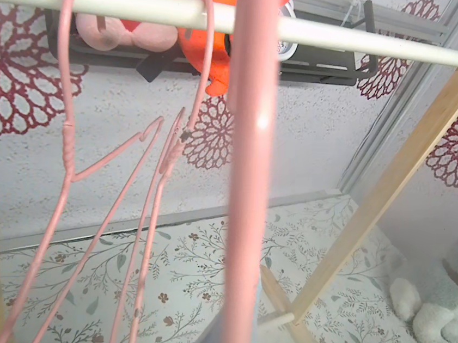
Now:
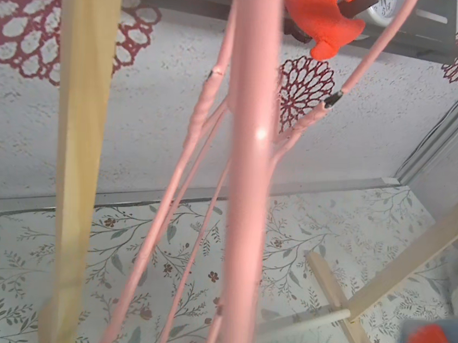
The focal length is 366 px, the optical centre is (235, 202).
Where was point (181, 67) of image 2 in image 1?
[113, 109]
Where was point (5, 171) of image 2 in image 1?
out of view
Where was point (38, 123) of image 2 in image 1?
out of view
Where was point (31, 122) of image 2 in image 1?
out of view
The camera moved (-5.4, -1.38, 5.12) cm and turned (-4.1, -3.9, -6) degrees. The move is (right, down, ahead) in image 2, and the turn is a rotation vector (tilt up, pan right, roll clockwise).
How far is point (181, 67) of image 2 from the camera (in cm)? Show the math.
In image 1: (113, 109)
Lens distortion: small, but non-square pixels can throw off triangulation
Depth by eye ≈ 48.0 cm
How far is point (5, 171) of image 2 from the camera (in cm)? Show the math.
In image 1: out of view, so can't triangulate
Depth by eye ≈ 48.8 cm
